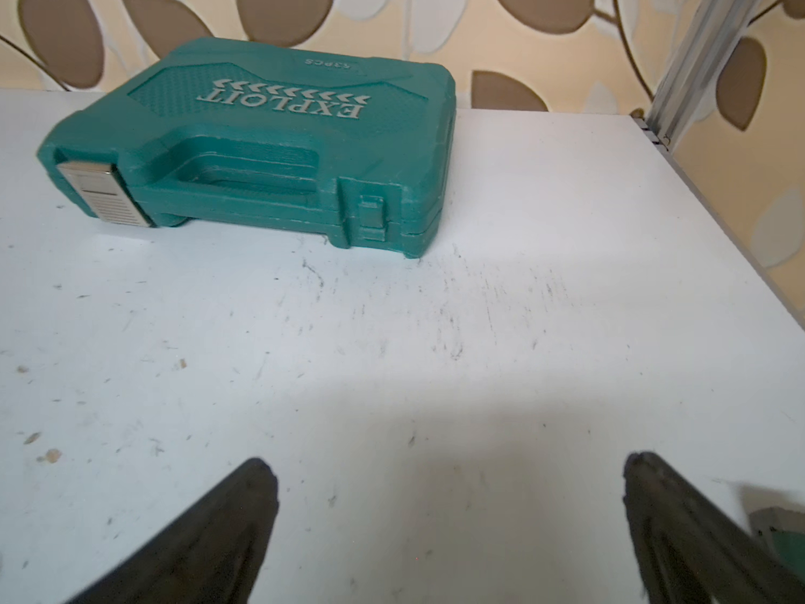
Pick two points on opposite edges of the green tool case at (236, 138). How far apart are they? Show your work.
Physical size ≈ 24.6 cm
Edges: (65, 118), (447, 163)
Size in pixels = √((447 − 65)² + (163 − 118)²) = 385 px
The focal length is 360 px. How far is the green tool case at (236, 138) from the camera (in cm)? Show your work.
Depth = focal length × physical size ÷ size in pixels = 360 × 24.6 ÷ 385 = 23.0 cm
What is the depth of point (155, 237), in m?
0.246
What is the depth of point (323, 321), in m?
0.214
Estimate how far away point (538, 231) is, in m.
0.284
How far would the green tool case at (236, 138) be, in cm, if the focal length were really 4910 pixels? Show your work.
Depth = focal length × physical size ÷ size in pixels = 4910 × 24.6 ÷ 385 = 313.7 cm
